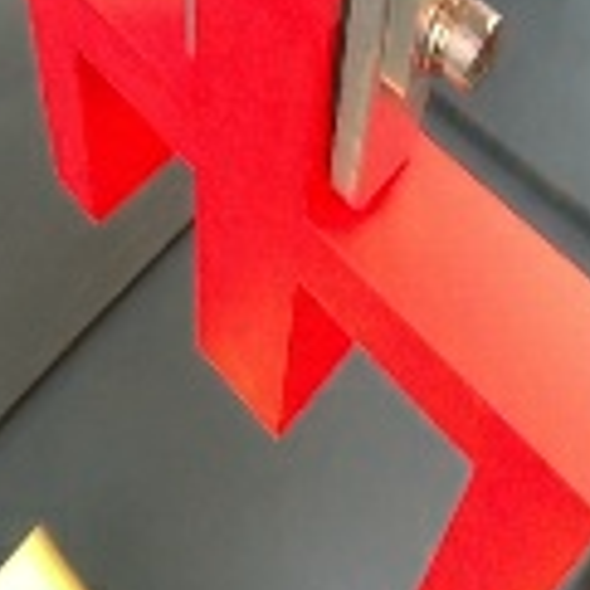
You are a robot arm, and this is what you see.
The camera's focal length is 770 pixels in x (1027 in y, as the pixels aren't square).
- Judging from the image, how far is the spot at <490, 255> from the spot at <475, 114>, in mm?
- Estimated: 407mm.
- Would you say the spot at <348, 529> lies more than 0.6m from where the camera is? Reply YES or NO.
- NO
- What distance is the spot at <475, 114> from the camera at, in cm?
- It's 54.1cm away.
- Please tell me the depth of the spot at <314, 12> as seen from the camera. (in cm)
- I'd say 12.7cm.
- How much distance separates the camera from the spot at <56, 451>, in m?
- 0.423m from the camera.
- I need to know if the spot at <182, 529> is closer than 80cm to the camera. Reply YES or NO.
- YES
